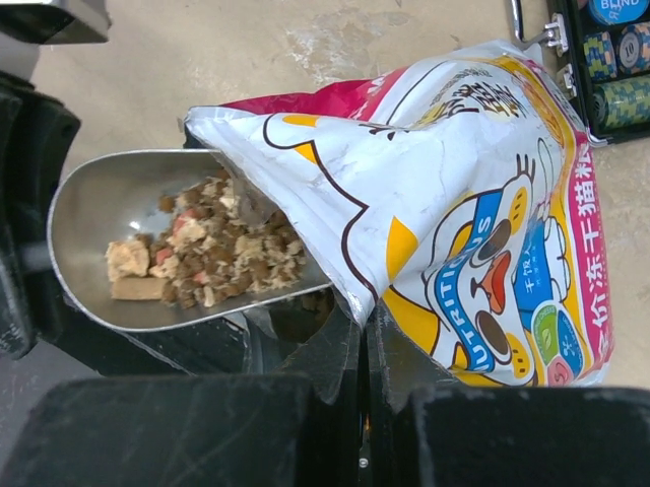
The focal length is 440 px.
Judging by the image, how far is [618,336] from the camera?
39.4 cm

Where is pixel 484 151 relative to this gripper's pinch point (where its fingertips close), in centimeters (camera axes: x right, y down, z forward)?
(4.6, -6.2, 1.1)

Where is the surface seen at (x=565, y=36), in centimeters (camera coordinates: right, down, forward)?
(20.4, -17.6, 35.6)

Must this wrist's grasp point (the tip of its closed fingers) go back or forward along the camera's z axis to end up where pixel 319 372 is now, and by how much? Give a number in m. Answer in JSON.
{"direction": "back", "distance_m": 0.065}

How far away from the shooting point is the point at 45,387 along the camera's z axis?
0.464m

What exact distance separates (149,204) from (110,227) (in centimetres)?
2.2

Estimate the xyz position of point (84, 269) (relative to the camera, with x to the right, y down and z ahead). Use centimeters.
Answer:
(-11.4, 1.3, 22.2)

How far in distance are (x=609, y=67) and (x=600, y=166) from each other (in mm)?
88

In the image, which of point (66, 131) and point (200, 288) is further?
point (66, 131)

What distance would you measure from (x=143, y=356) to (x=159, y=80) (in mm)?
269

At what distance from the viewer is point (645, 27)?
341 mm

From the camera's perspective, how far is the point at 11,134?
232 mm

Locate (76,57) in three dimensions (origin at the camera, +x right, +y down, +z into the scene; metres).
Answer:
(-0.239, -0.181, 0.451)

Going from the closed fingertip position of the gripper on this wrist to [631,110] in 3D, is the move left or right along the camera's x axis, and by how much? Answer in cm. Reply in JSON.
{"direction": "right", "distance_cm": 24.2}

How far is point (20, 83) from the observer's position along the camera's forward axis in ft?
0.776

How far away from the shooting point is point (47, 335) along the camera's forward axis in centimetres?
23.8

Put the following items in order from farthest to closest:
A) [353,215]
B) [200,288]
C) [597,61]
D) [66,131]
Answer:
[597,61] → [66,131] → [200,288] → [353,215]

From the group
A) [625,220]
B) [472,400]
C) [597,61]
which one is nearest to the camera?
[472,400]

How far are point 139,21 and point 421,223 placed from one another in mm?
421

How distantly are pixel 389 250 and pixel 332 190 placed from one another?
0.026 metres

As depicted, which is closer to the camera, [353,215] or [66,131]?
[353,215]

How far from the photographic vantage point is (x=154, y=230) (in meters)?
0.235

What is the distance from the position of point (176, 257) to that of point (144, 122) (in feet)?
0.903

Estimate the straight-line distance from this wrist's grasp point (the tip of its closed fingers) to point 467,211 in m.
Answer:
0.059

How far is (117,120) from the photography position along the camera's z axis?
0.449 metres

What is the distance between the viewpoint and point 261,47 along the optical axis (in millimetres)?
427

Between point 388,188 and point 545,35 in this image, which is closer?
point 388,188
